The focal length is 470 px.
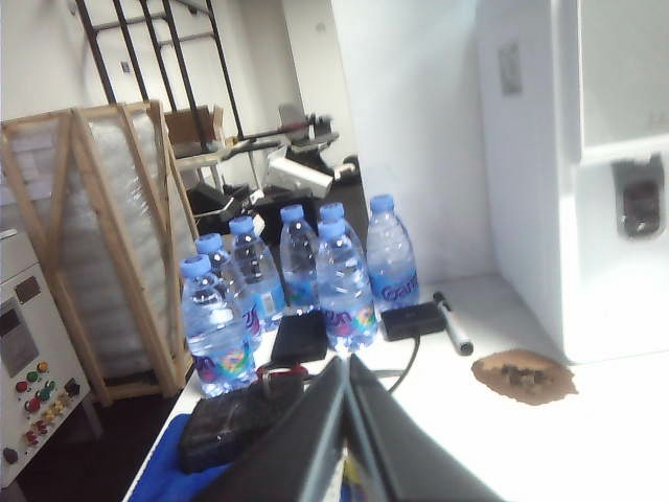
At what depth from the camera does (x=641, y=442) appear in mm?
381

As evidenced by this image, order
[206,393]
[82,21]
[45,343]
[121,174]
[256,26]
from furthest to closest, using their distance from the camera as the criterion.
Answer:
[256,26] → [82,21] → [121,174] → [45,343] → [206,393]

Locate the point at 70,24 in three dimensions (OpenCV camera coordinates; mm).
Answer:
(-1541, -1287, 2685)

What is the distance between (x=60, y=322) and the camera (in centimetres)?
172.1

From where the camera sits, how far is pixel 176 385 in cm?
200.0

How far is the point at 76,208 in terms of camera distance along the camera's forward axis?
1741mm

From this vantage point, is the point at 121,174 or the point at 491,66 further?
the point at 121,174

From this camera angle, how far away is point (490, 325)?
58.3 cm

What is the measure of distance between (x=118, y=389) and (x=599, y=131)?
6.747 ft

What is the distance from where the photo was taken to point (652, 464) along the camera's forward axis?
36.0 centimetres

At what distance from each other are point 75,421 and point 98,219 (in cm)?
77.6

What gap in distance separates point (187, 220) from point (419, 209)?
1.98 m

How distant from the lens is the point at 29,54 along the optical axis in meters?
2.28

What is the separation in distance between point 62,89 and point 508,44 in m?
2.69

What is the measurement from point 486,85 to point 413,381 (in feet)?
1.20

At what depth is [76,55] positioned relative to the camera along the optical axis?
270.3 centimetres

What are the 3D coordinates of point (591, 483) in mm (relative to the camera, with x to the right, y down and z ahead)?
(186, 174, 357)

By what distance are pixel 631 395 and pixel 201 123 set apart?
3.39 metres

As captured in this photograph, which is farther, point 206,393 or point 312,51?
point 312,51

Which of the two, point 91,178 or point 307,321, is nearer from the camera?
point 307,321

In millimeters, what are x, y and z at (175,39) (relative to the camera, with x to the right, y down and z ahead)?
(-1268, -1607, 3596)

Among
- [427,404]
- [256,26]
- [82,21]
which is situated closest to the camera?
[427,404]

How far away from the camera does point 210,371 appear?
55.1 cm
